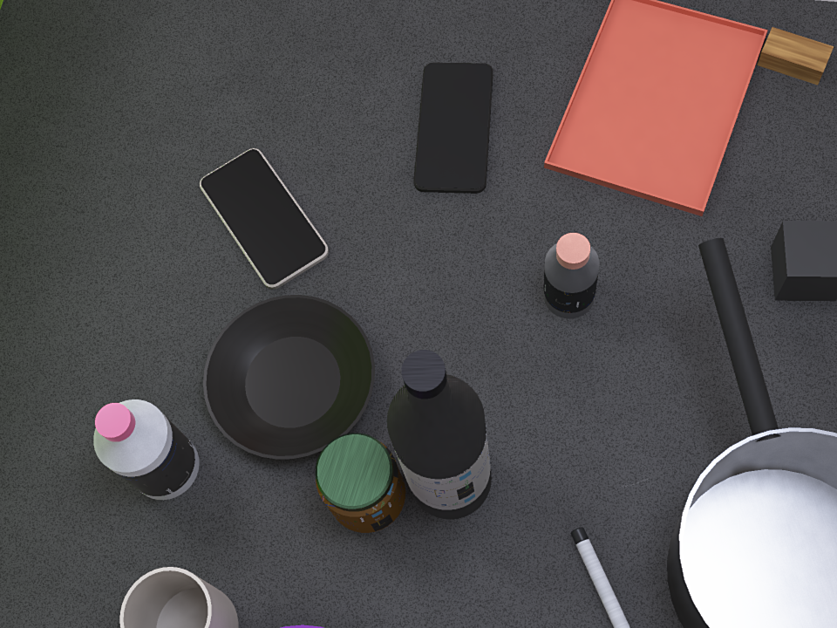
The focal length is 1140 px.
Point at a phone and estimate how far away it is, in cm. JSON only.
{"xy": [453, 128], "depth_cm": 118.3}
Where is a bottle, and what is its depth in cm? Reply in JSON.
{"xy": [570, 276], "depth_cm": 102.5}
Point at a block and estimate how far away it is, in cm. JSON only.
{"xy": [805, 261], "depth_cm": 104.2}
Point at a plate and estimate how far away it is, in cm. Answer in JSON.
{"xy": [289, 376], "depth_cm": 109.9}
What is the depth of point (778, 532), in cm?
100.4
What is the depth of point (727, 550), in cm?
100.1
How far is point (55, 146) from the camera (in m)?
1.227
